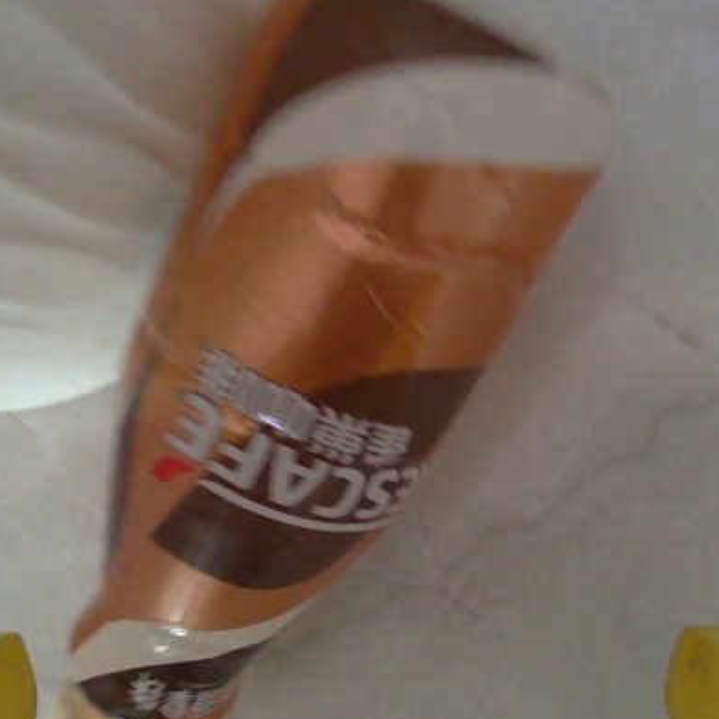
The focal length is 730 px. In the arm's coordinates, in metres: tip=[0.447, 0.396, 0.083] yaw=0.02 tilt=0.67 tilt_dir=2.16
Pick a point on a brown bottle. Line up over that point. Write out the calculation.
Brown bottle: at (328, 376)
Going straight down, the gripper lands at: (465, 591)
Gap right in the picture ~ -0.005 m
Gap up in the picture ~ 0.038 m
Picture right, in the arm's axes = (cos(yaw), sin(yaw)) = (cos(0.02), sin(0.02)) = (1.000, 0.020)
Picture up, in the arm's axes = (-sin(yaw), cos(yaw)) = (-0.020, 1.000)
Move = gap right * picture right + gap up * picture up = -0.005 * (1.000, 0.020) + 0.038 * (-0.020, 1.000) = (-0.006, 0.038) m
Goal = tip + move = (0.447, 0.396) + (-0.006, 0.038) = (0.441, 0.434) m
Distance to move = sqrt((-0.006)**2 + 0.038**2) = 0.038 m
Lined up already (within 0.02 m)? 0.038 >= 0.02, so no
